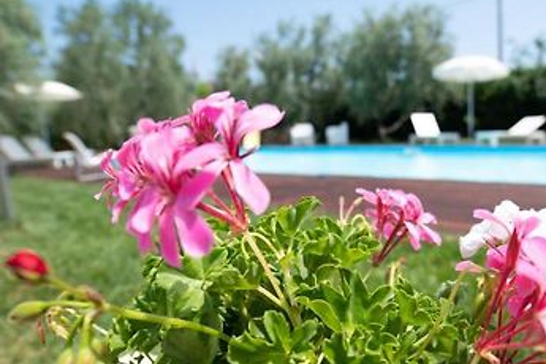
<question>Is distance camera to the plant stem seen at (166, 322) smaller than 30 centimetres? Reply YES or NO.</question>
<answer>NO</answer>
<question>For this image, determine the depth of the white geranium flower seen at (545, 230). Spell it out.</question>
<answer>forty-three centimetres</answer>
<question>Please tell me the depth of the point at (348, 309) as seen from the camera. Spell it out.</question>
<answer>forty-four centimetres</answer>
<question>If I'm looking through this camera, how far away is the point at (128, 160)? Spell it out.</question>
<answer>forty-three centimetres</answer>
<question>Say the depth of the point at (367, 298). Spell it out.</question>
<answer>forty-four centimetres</answer>
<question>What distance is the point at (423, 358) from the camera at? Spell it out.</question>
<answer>forty-five centimetres</answer>
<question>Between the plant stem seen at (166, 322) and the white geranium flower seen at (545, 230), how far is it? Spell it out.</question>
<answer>twenty-one centimetres</answer>
